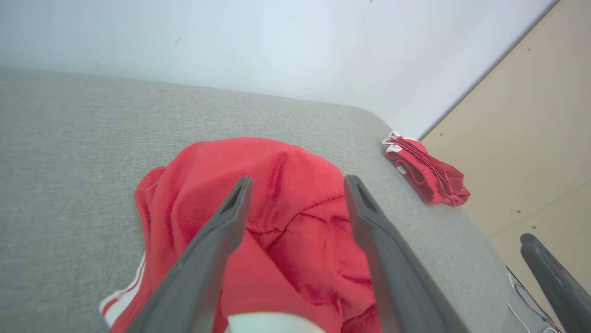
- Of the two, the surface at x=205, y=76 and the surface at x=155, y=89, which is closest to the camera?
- The surface at x=155, y=89
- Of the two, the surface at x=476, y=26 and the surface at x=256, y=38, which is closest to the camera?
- The surface at x=256, y=38
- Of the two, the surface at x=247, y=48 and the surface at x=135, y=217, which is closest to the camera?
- The surface at x=135, y=217
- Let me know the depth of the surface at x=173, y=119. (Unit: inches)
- 9.6 inches
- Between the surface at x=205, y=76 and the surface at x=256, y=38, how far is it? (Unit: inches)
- 5.2 inches
